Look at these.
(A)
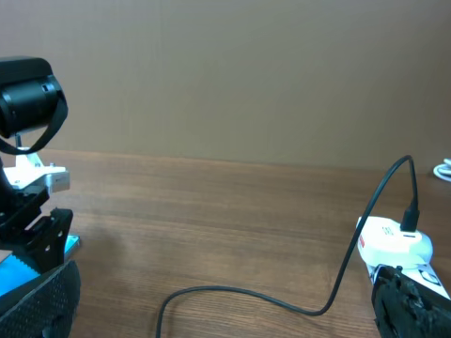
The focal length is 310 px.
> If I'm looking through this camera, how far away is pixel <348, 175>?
Approx. 59.4 cm
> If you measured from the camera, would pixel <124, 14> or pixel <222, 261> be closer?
Pixel <222, 261>
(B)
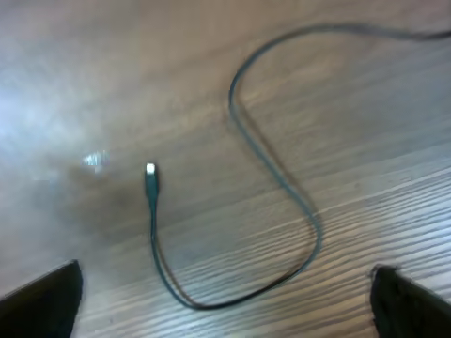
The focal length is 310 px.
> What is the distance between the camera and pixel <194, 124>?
Approx. 28.2 cm
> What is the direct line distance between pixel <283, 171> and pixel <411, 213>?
Approx. 13.1 cm
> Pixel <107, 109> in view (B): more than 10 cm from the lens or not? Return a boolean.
True
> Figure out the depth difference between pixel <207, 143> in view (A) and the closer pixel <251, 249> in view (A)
Approx. 25.1 cm
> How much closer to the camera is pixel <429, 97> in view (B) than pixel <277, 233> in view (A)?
15.9 cm
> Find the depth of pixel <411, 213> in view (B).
Approx. 29.1 cm
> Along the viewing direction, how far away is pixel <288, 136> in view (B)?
Approx. 28.1 cm
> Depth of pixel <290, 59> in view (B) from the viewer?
Approx. 26.6 cm
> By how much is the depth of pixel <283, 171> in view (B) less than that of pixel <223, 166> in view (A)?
33.8 cm
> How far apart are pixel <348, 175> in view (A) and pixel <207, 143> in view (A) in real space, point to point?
Approx. 29.3 cm
